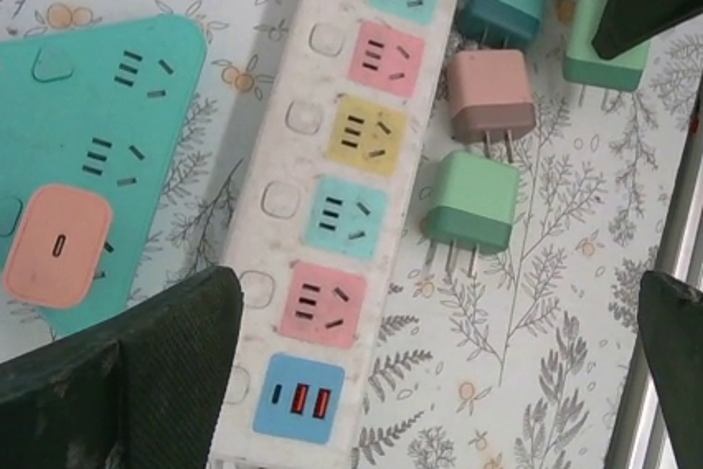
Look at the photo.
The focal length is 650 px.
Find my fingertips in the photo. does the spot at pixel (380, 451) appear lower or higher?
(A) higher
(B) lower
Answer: (B)
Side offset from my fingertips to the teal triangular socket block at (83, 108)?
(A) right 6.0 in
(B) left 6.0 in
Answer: (B)
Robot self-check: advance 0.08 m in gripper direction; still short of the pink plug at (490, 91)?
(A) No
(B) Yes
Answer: (B)
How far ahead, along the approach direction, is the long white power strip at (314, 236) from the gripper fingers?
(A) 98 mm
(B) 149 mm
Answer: (A)
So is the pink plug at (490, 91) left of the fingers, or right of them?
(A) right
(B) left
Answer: (A)
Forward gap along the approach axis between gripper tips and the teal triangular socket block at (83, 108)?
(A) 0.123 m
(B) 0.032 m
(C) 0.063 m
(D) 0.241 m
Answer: (A)
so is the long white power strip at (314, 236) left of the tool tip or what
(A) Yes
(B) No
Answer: (A)
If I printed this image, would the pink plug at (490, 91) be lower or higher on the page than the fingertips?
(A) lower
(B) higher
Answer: (B)
